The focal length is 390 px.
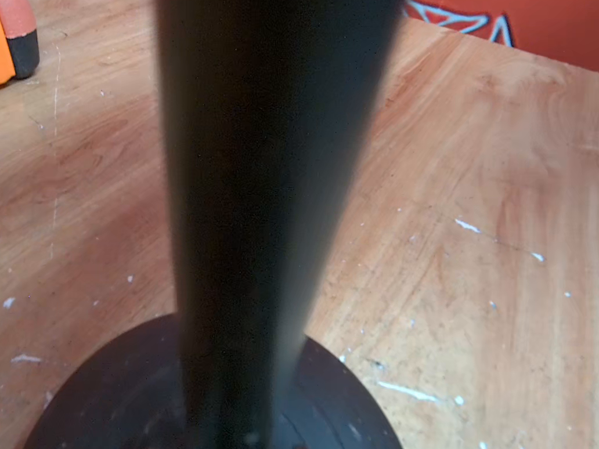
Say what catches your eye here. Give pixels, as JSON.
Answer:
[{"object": "black pole", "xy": [259, 149]}]

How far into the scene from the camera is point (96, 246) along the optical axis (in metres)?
0.161

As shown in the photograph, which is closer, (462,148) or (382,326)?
(382,326)

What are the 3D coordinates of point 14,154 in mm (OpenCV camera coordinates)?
(-156, -37, 189)

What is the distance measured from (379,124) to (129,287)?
0.667ft

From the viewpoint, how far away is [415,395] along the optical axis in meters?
0.152

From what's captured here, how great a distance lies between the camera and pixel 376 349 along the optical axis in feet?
0.527

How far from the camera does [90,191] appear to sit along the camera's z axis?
0.602ft

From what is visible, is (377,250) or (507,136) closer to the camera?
(377,250)

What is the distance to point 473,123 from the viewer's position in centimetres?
31.5

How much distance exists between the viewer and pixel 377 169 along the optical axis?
0.250 meters

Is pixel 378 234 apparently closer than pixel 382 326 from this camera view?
No

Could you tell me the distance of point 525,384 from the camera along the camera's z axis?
16.7 cm

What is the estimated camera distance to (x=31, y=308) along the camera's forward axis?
13.4 cm

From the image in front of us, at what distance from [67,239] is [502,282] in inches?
7.96

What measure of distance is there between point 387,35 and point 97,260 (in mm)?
155

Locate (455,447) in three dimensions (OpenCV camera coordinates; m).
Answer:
(0.051, 0.071, 0.142)
